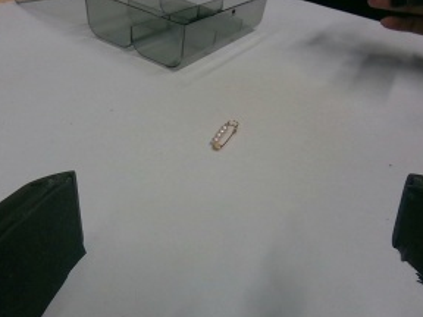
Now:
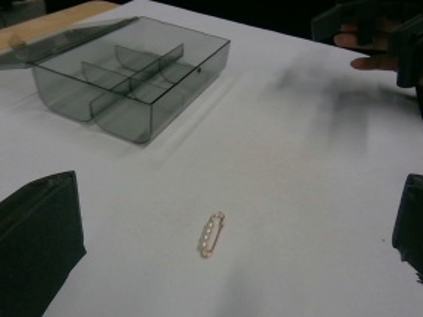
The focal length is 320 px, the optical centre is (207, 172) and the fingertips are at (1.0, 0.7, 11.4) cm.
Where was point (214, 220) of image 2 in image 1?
[228, 127]
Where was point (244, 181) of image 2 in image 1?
[262, 105]
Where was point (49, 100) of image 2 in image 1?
[95, 27]
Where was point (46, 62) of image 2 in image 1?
out of view
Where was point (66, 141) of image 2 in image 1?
[106, 60]
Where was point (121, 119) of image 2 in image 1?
[157, 49]
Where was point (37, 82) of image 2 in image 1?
[87, 8]
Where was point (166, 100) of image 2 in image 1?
[199, 34]
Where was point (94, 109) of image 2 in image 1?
[134, 34]
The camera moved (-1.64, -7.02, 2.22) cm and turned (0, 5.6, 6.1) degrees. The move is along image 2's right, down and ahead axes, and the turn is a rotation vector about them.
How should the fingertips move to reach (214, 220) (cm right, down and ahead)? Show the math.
In image 1: (228, 127)
Lens distortion: small
Corrected for the turn = (228, 127) rotated by (0, -5.6, -6.1) degrees = (192, 127)
Disparity in y = 127 - 220 = -93 px
Pixels from centre = 127 - 172 = -45 px
Depth = (focal length * move down - pixels from centre * move ahead) / disparity = (320 * (-7.02) - (-45) * 2.22) / (-93) = (-2246.4 - (-99.9)) / (-93) = -2146.5 / (-93) = 23.1 cm
Right of the camera = (x - centre x) * depth / focal length = (214 - 207) * 23.1 / 320 = 0.5 cm
Down from the camera = (y - centre y) * depth / focal length = (220 - 172) * 23.1 / 320 = 3.5 cm
Offset = (right, down, depth) - fingertips = (0.5, 3.5, 23.1) - (1.0, 0.7, 11.4) = (-0.5, 2.8, 11.7) cm
Between the fingers? no
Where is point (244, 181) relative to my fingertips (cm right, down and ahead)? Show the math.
In image 1: (262, 105)
Lens distortion: small
Corrected for the turn = (262, 105) rotated by (0, -5.6, -6.1) degrees = (223, 102)
Disparity in y = 102 - 181 = -79 px
Pixels from centre = 102 - 172 = -70 px
Depth = (focal length * move down - pixels from centre * move ahead) / disparity = (320 * (-7.02) - (-70) * 2.22) / (-79) = (-2246.4 - (-155.4)) / (-79) = -2091 / (-79) = 26.5 cm
Right of the camera = (x - centre x) * depth / focal length = (244 - 207) * 26.5 / 320 = 3.1 cm
Down from the camera = (y - centre y) * depth / focal length = (181 - 172) * 26.5 / 320 = 0.7 cm
Offset = (right, down, depth) - fingertips = (3.1, 0.7, 26.5) - (1.0, 0.7, 11.4) = (2.1, 0.0, 15.1) cm
Between the fingers? no
